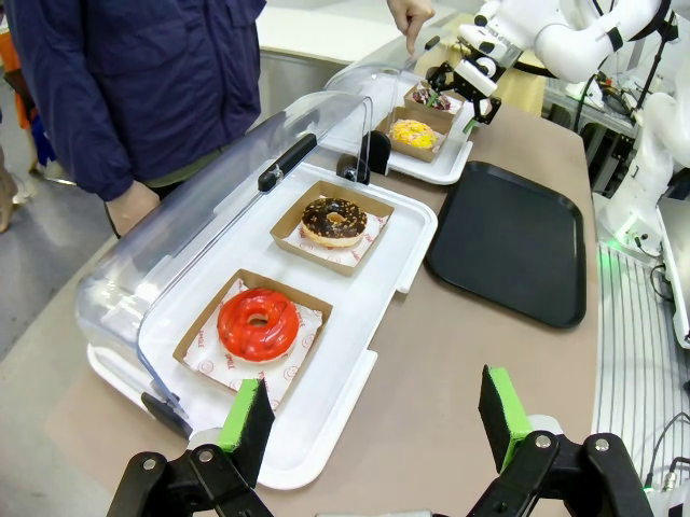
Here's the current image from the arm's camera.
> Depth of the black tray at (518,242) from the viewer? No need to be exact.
602 mm.
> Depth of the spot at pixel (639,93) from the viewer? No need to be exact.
1788 mm.
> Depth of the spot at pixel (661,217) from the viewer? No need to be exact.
782 mm.
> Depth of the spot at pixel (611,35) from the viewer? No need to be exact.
472 mm.
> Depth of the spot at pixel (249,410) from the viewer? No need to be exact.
116 mm.
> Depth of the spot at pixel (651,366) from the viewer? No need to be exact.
611 mm.
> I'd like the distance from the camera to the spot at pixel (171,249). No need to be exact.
300 mm.
